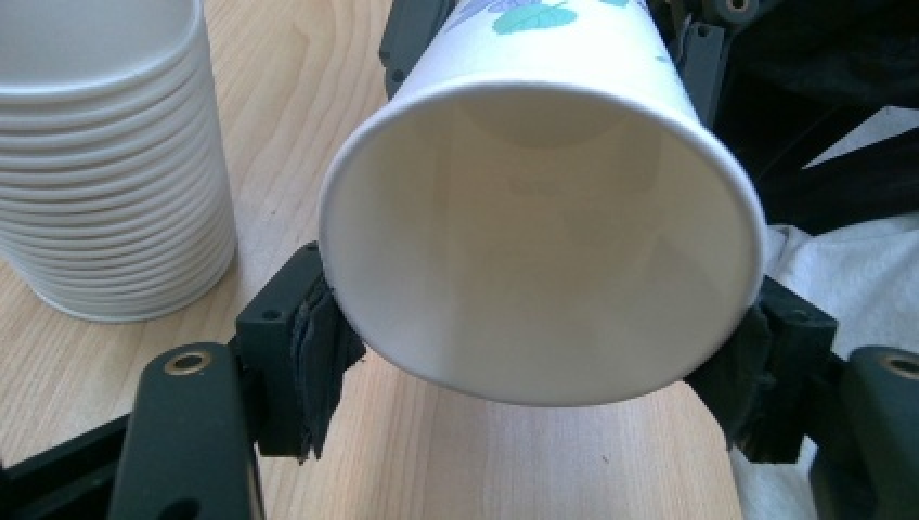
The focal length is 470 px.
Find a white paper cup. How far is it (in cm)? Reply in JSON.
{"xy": [484, 300], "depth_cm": 8.5}
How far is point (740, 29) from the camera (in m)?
0.11
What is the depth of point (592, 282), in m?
0.08
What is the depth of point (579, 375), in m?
0.09
